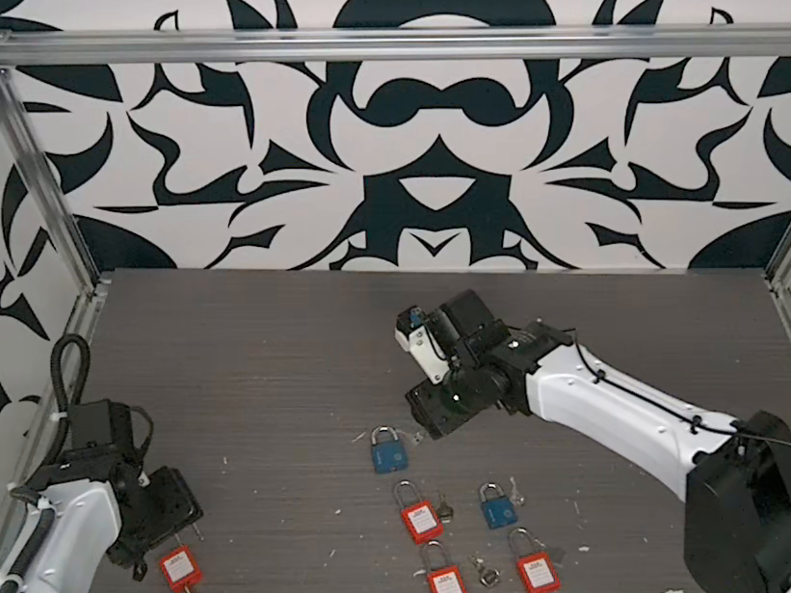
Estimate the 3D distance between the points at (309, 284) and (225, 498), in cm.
41.8
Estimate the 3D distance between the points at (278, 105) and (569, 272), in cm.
57.3
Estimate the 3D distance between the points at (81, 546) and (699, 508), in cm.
46.0
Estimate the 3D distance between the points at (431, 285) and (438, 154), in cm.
24.3
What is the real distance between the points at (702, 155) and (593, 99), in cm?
21.3
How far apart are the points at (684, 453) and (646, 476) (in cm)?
5.9
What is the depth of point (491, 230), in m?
1.23
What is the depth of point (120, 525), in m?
0.64
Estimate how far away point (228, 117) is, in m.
1.06
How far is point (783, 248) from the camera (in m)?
1.24
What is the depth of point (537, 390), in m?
0.66
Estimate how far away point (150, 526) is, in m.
0.78
